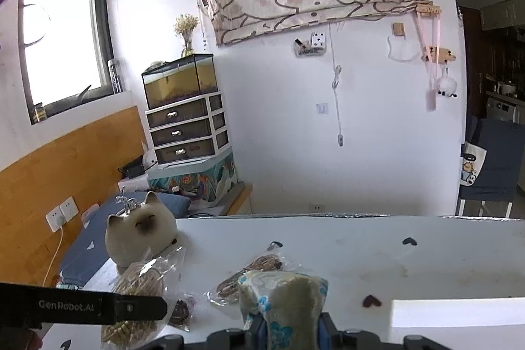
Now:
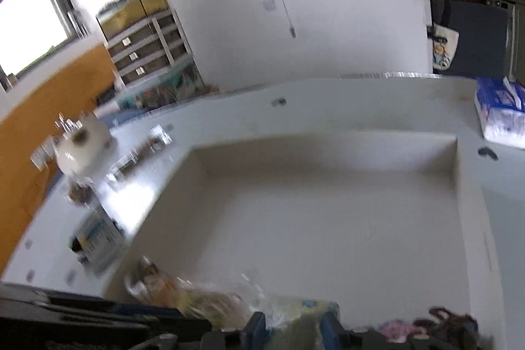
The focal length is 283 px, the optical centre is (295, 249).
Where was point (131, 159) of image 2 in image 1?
hidden
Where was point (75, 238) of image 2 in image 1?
out of view
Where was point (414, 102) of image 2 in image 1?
[519, 252]
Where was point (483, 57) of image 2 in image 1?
[503, 171]
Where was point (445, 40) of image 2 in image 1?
[473, 158]
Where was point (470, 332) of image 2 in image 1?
out of view
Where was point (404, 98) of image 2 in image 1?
[510, 246]
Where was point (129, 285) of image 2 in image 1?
out of view
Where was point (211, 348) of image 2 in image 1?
on the gripper
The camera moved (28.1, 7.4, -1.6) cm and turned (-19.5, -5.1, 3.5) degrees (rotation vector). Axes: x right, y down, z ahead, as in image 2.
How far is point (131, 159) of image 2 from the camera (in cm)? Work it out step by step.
Same point in image 1: hidden, so can't triangulate
Estimated depth ≈ 46.1 cm
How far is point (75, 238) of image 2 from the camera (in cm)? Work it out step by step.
Same point in image 1: out of view, so can't triangulate
Estimated depth ≈ 33.2 cm
